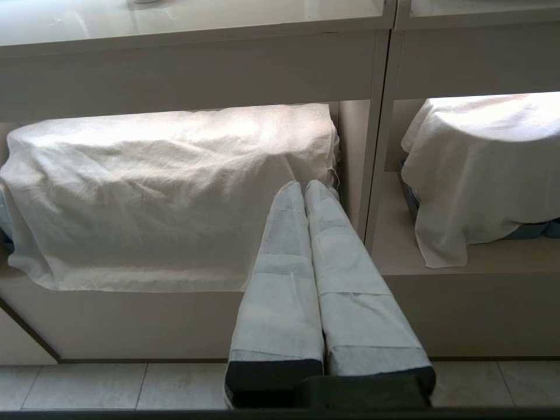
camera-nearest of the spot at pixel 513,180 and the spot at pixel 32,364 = spot at pixel 513,180
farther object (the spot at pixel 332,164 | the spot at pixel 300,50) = spot at pixel 332,164
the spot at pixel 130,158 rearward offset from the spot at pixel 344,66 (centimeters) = 32
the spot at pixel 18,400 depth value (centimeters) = 104
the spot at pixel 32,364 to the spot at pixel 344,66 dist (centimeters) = 118
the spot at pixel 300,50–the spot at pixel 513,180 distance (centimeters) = 50
